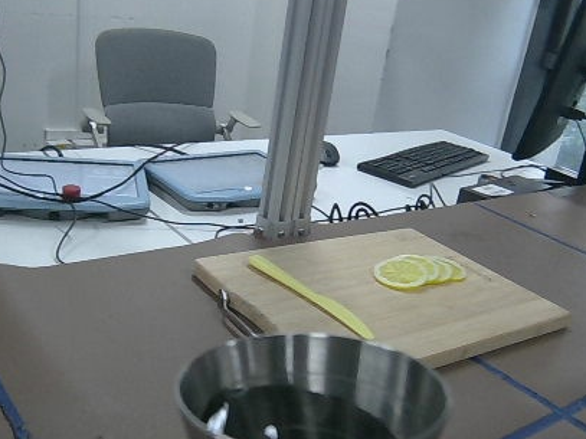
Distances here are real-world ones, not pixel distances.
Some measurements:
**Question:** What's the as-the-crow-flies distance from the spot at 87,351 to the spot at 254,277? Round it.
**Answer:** 19 centimetres

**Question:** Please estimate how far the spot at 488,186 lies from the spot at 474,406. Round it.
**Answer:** 84 centimetres

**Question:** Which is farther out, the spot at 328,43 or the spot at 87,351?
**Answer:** the spot at 328,43

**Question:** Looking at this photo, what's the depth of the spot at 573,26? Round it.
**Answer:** 119 centimetres

